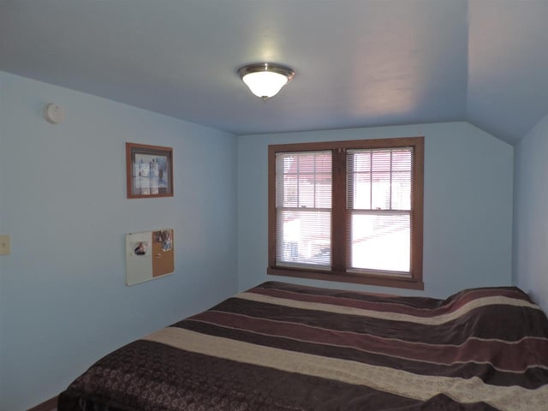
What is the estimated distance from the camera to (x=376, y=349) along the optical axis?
2.07m

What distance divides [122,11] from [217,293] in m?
3.57

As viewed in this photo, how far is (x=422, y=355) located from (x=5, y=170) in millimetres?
2728

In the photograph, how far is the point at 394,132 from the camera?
161 inches

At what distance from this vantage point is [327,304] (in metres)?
2.87

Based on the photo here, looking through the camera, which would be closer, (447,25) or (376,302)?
(447,25)

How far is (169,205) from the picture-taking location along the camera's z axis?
12.3 feet

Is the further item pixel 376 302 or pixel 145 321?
pixel 145 321

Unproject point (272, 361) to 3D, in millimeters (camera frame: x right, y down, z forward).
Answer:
(-7, 808, 1932)

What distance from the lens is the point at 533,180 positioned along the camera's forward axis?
263 cm

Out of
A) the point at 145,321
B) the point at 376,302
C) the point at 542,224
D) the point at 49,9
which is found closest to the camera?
the point at 49,9

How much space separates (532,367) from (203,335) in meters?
1.70

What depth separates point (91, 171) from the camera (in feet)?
9.68

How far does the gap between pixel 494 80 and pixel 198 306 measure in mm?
3524

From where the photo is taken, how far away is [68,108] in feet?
9.05

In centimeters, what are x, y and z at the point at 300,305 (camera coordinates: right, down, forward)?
(20, 76, 285)

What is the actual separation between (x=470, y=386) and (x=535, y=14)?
1.45m

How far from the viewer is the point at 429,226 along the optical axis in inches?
157

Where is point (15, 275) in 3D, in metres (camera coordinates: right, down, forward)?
(-1.69, 0.46, 2.45)

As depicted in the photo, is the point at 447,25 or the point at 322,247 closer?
the point at 447,25

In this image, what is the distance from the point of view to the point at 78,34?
174 cm

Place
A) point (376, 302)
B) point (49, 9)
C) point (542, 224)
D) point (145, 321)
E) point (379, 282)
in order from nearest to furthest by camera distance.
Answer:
point (49, 9)
point (542, 224)
point (376, 302)
point (145, 321)
point (379, 282)

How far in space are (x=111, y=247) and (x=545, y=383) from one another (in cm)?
298
